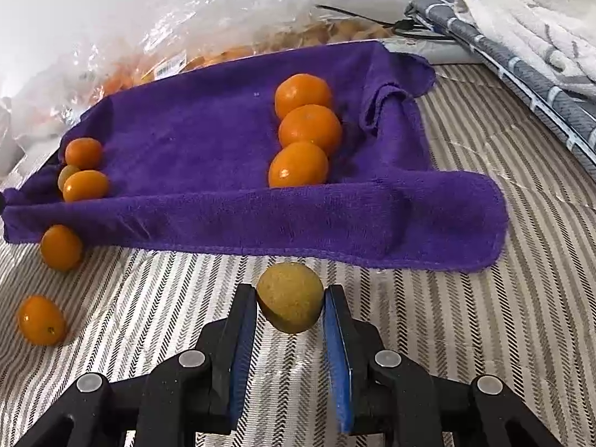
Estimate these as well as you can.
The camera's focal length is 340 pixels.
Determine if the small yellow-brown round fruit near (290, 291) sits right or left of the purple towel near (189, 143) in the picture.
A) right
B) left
A)
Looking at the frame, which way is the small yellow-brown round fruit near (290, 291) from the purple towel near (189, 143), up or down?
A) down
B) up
A)
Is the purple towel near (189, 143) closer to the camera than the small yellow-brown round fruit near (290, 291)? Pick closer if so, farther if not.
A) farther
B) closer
A)
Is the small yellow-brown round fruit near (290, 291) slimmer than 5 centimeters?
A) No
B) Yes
B)
